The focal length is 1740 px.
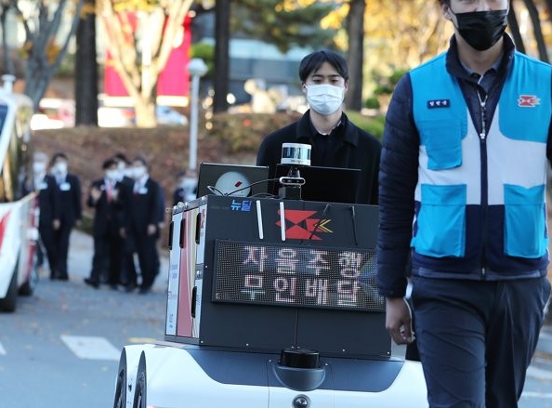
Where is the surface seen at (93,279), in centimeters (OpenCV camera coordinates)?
(-292, 120, 2778)

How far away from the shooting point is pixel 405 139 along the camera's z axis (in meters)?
5.42

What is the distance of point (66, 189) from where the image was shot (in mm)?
28421

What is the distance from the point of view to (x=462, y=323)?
530 centimetres

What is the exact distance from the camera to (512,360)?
5384 mm

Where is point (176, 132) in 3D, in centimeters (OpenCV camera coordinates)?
(-242, -173, 4209)

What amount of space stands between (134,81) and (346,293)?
39.6 m

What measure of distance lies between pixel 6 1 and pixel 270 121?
30.7ft

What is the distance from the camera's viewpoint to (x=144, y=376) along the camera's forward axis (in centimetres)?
735

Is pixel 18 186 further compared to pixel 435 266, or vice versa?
pixel 18 186

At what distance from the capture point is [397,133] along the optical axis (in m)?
5.42

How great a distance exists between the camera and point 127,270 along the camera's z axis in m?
27.4

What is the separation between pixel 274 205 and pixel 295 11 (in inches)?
2177

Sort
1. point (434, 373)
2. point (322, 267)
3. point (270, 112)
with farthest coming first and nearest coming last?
point (270, 112)
point (322, 267)
point (434, 373)

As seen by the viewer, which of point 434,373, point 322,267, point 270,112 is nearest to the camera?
point 434,373

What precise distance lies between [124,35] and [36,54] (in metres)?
11.6

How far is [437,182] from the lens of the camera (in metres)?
5.36

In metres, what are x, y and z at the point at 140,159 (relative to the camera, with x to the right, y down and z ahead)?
(-2.14, -0.71, 27.58)

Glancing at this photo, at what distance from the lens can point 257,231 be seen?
7432mm

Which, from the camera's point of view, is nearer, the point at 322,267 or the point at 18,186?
the point at 322,267

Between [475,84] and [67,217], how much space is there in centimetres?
2291

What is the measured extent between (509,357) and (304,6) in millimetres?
52967

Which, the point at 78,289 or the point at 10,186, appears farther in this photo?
the point at 78,289
